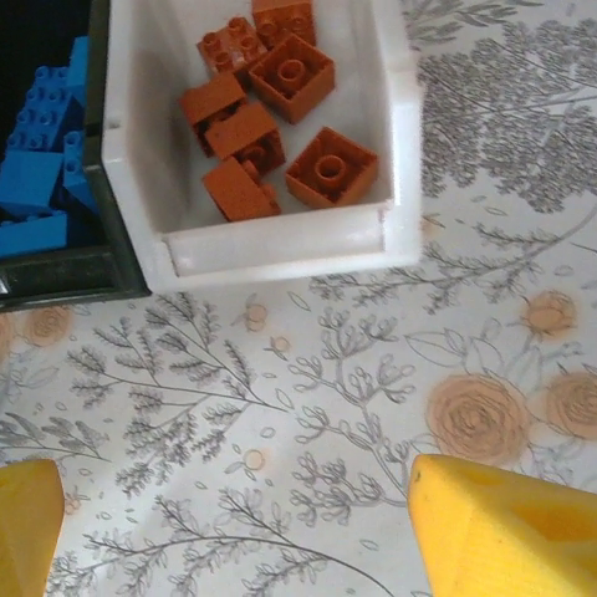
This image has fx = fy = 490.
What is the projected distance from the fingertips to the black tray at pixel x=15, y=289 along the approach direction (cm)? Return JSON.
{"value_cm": 15.1}
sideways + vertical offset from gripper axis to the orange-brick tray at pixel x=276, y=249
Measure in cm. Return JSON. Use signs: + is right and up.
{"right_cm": 2.0, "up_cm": 0.3}
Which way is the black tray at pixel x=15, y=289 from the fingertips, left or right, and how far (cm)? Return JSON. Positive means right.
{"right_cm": -10.7}
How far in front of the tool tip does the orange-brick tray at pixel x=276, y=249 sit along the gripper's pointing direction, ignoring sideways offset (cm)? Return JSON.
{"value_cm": 12.6}
